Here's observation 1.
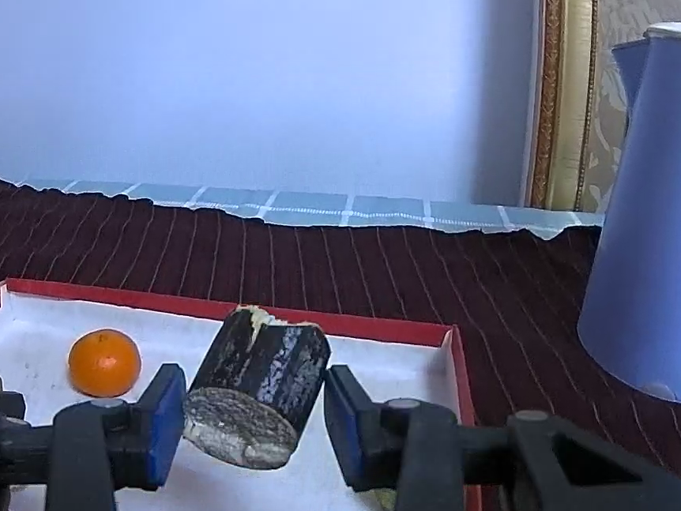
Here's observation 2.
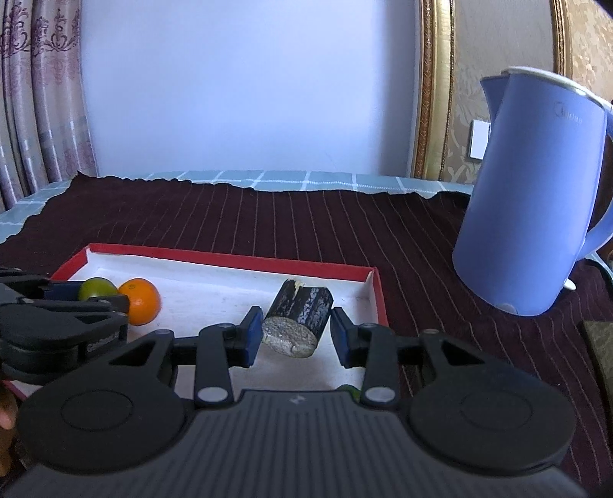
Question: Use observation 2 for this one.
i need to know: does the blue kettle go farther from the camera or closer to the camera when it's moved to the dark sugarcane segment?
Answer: closer

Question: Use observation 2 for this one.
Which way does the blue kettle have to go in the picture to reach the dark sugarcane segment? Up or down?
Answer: down

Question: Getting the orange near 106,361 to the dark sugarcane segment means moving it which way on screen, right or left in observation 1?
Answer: right

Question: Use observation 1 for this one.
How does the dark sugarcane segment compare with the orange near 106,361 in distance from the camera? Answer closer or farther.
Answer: closer

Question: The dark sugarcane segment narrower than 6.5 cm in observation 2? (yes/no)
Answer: yes

